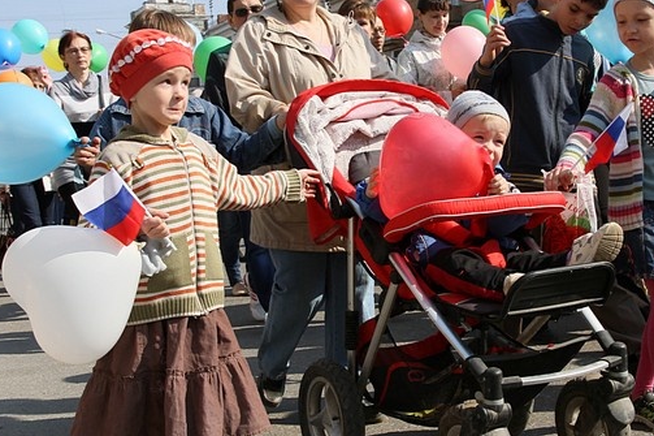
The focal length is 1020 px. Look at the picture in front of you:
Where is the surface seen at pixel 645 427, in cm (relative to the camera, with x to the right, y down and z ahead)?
(129, 85, 407)

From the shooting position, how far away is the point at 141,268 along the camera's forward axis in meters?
3.23

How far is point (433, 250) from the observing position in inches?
139

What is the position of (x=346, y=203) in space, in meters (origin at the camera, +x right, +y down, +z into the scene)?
(0.08, -0.06, 3.91)

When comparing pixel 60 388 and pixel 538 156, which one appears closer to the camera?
pixel 538 156

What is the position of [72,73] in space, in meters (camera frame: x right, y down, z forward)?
(-1.79, -1.02, 7.32)

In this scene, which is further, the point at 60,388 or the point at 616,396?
the point at 60,388

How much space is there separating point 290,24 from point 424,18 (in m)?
3.39

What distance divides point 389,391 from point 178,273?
950mm

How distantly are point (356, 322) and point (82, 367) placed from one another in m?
2.82

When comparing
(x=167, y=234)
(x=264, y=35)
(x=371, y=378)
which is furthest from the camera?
(x=264, y=35)

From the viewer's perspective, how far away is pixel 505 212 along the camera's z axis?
3438 millimetres

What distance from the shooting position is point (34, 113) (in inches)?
147

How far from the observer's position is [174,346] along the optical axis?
3384mm

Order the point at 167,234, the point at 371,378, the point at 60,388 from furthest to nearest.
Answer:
1. the point at 60,388
2. the point at 371,378
3. the point at 167,234

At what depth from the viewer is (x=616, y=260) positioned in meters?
4.22

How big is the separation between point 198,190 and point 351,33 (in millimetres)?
1742

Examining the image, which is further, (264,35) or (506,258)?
(264,35)

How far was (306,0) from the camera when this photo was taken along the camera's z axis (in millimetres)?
4617

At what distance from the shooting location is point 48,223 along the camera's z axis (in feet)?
29.7

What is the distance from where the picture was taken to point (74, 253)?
3.06 m

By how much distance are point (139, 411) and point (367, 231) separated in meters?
1.05

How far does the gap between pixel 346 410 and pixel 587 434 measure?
861 millimetres
